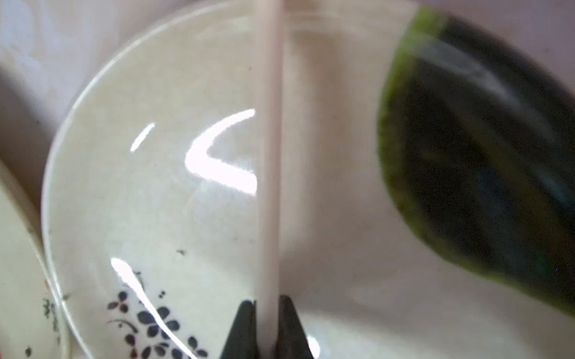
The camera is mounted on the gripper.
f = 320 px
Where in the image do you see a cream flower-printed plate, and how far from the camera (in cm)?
(167, 208), 10.2 cm
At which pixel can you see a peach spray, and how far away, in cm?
I can't spot any peach spray.
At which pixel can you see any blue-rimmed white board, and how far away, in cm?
I can't spot any blue-rimmed white board.
